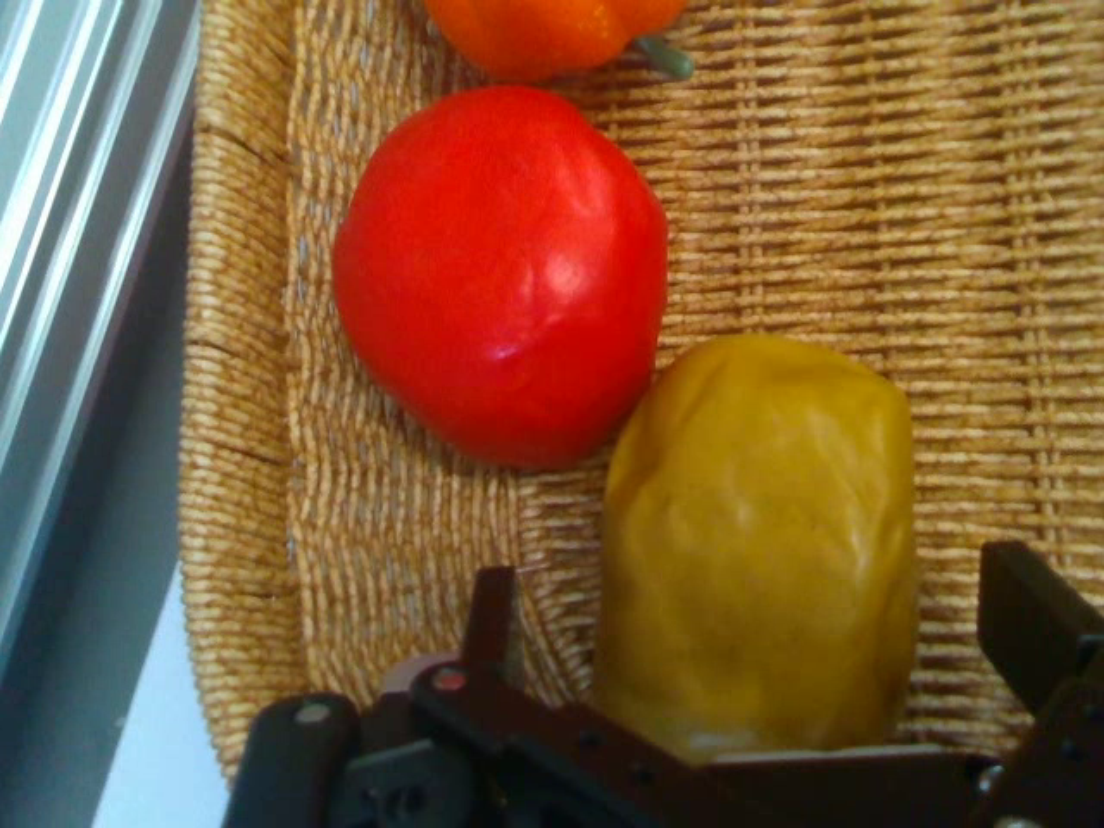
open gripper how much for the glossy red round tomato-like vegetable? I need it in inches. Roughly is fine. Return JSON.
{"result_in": 3}
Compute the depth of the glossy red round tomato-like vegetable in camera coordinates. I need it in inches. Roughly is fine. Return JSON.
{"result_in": 8}
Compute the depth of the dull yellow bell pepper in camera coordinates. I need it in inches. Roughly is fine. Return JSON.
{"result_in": 7}
